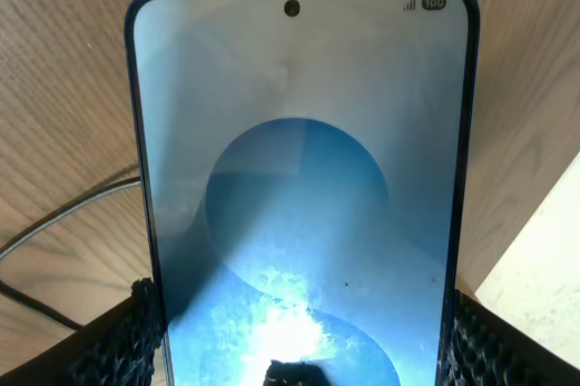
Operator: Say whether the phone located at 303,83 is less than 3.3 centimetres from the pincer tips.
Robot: no
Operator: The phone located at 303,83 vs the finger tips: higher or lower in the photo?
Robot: higher
